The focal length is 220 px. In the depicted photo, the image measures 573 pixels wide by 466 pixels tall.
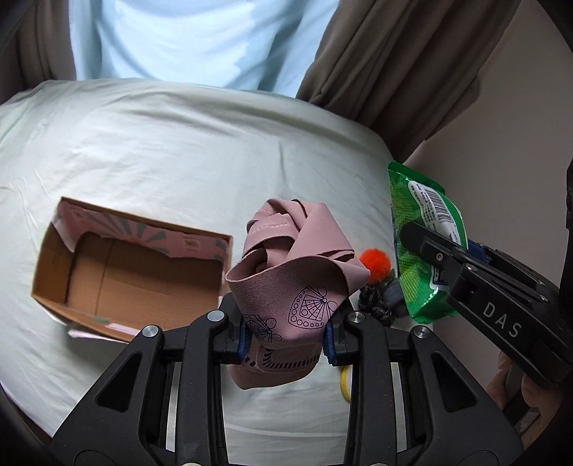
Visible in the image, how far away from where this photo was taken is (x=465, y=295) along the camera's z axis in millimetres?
83

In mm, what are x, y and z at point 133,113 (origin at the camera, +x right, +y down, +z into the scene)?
(-421, -310, 442)

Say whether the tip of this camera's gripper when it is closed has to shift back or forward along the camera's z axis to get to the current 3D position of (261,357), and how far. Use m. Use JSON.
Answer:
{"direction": "back", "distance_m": 0.044}

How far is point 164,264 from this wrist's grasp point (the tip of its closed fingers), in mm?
266

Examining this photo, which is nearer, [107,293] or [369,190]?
[107,293]

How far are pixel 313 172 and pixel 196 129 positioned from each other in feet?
1.065

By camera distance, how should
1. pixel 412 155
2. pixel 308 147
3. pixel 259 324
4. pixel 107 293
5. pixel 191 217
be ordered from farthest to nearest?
pixel 412 155 > pixel 308 147 > pixel 191 217 > pixel 107 293 > pixel 259 324

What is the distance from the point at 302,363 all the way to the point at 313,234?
63 mm

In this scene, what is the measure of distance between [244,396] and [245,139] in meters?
0.552

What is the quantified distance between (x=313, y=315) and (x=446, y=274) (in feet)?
0.281

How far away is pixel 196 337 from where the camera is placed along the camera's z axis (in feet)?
0.217

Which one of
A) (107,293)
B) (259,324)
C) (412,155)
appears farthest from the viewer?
(412,155)

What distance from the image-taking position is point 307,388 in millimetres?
283

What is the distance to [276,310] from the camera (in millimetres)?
80

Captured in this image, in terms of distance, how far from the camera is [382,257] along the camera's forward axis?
1.325ft

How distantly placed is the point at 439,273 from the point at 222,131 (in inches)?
21.51

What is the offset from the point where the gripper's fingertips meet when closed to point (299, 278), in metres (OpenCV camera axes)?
(0.006, -0.014, -0.048)

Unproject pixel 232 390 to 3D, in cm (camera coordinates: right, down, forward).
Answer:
(-7.8, 24.3, 25.0)

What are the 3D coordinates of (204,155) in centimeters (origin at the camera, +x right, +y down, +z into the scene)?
(-18.7, -16.1, 46.4)

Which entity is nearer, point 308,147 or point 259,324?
point 259,324

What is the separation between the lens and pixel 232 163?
48.0 centimetres

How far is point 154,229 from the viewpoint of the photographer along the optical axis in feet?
0.879

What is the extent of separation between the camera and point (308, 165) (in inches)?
22.09

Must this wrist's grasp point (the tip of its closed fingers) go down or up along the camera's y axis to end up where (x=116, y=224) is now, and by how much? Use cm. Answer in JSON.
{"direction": "up", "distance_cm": 3.6}

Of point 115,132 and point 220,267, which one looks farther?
point 115,132

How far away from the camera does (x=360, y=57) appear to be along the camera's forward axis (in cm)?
47.6

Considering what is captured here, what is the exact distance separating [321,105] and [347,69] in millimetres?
171
